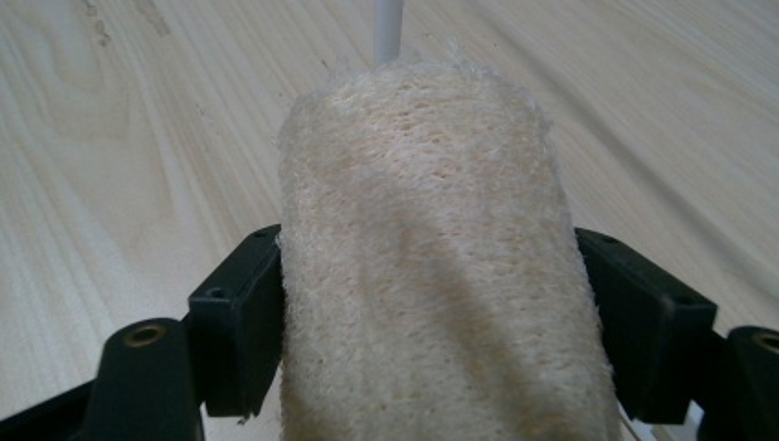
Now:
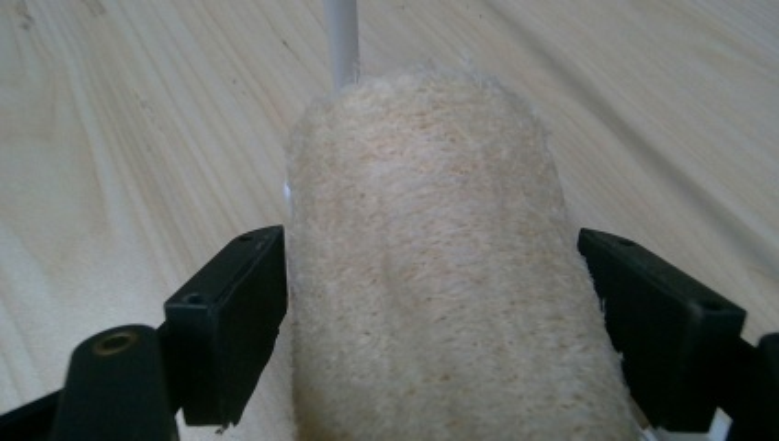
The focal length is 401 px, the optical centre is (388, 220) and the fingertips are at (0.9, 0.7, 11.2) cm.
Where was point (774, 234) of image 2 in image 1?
[748, 243]
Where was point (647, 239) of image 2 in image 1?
[635, 243]
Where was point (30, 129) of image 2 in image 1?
[108, 130]
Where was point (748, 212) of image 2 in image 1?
[726, 222]
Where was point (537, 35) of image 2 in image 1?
[544, 63]
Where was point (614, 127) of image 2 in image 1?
[610, 145]
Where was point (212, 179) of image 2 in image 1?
[261, 177]
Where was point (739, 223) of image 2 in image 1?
[718, 232]
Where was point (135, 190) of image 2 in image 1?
[196, 184]
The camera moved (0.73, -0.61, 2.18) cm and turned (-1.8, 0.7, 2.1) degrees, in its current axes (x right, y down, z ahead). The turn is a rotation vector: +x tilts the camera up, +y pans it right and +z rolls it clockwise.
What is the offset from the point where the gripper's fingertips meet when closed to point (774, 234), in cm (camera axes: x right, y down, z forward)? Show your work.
Same point in image 1: (748, 243)
Lens distortion: small
Corrected for the turn = (748, 243) rotated by (1.8, -0.7, -2.1) degrees = (739, 217)
Parallax in x = 739 − 774 = -35 px
Pixels from centre = 739 − 388 = 351 px
Depth = (focal length × move right − pixels from centre × move ahead) / parallax = (401 × 0.73 − 351 × 2.18) / (-35) = (292.73 − 765.18) / (-35) = -472.45 / (-35) = 13.5 cm
Right of the camera = (x − centre x) × depth / focal length = (774 − 388) × 13.5 / 401 = 13.0 cm
Down from the camera = (y − centre y) × depth / focal length = (234 − 220) × 13.5 / 401 = 0.5 cm
From the fingertips = (right, down, depth) − fingertips = (13.0, 0.5, 13.5) − (0.9, 0.7, 11.2) = (12.1, -0.2, 2.3) cm
Between the fingers? no
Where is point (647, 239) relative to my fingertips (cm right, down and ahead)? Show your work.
Same point in image 1: (635, 243)
Lens distortion: small
Corrected for the turn = (635, 243) rotated by (1.8, -0.7, -2.1) degrees = (629, 221)
Parallax in x = 629 − 647 = -18 px
Pixels from centre = 629 − 388 = 241 px
Depth = (focal length × move right − pixels from centre × move ahead) / parallax = (401 × 0.73 − 241 × 2.18) / (-18) = (292.73 − 525.38) / (-18) = -232.65 / (-18) = 12.9 cm
Right of the camera = (x − centre x) × depth / focal length = (647 − 388) × 12.9 / 401 = 8.3 cm
Down from the camera = (y − centre y) × depth / focal length = (239 − 220) × 12.9 / 401 = 0.6 cm
From the fingertips = (right, down, depth) − fingertips = (8.3, 0.6, 12.9) − (0.9, 0.7, 11.2) = (7.4, -0.1, 1.7) cm
Between the fingers? no
